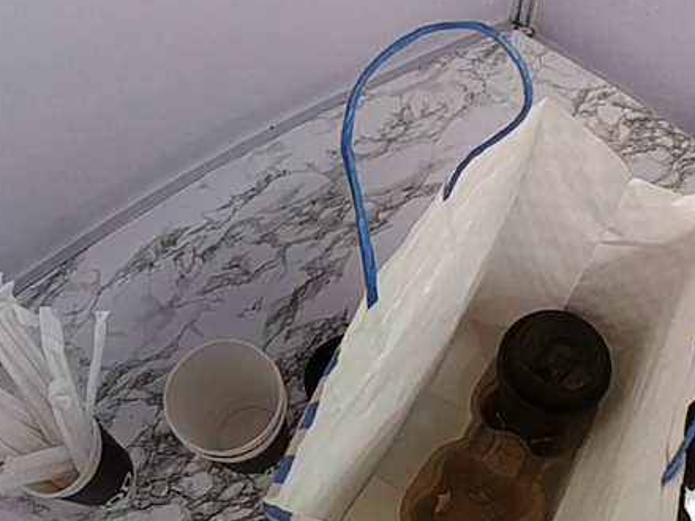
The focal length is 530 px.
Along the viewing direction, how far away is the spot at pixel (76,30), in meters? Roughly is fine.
around 0.47 meters
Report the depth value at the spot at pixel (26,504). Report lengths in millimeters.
around 428 millimeters
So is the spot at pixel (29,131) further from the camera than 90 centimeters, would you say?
no
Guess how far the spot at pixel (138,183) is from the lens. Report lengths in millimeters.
around 654 millimeters
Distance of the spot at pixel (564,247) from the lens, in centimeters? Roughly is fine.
around 35 centimeters
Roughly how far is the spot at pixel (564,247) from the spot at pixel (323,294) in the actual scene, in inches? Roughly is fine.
around 11 inches
